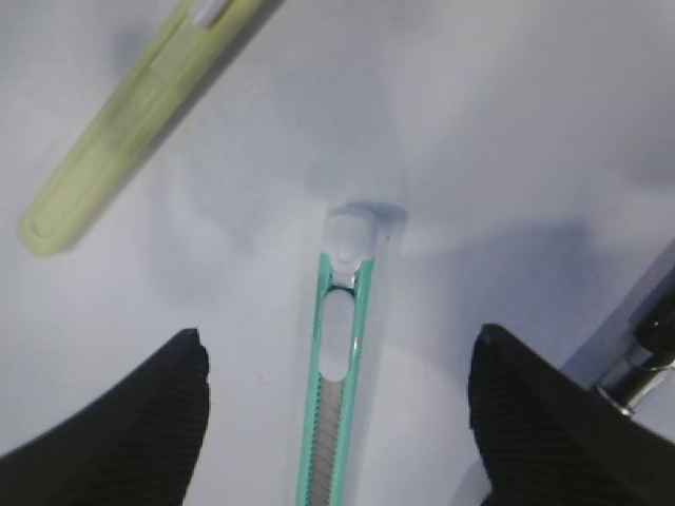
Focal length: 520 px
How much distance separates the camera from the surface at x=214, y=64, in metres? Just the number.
0.147

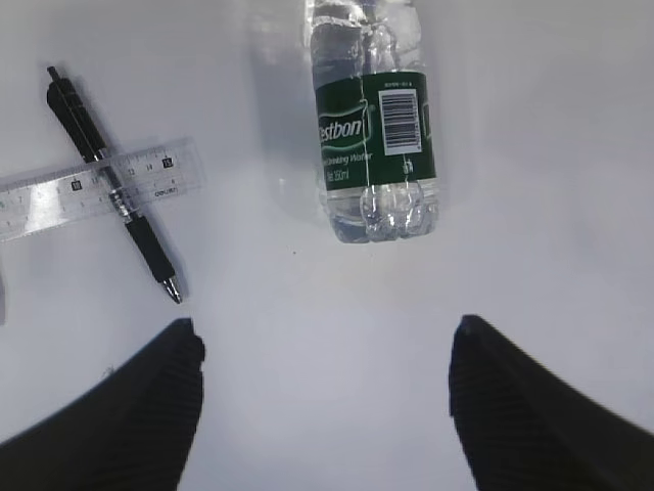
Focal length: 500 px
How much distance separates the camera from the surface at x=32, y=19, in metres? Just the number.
0.277

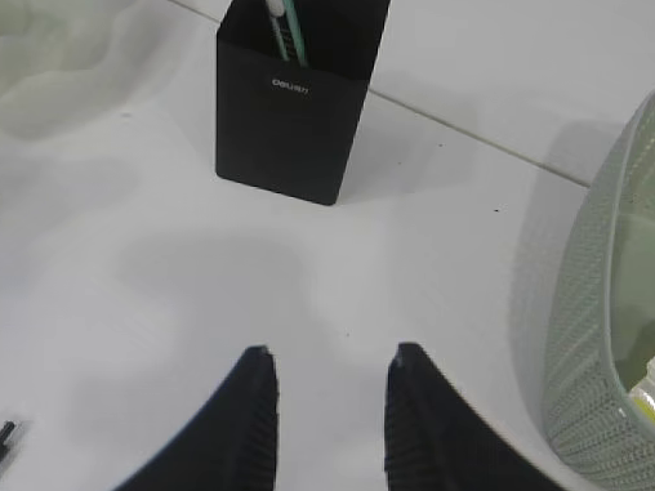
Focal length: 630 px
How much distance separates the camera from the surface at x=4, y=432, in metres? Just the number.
0.278

